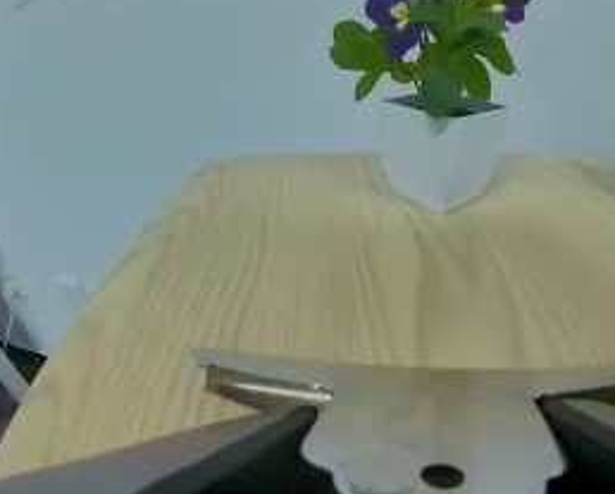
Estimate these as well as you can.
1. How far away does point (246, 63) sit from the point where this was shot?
43.4 cm
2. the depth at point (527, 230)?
20.5 cm
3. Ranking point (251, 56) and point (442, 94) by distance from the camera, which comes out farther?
point (251, 56)
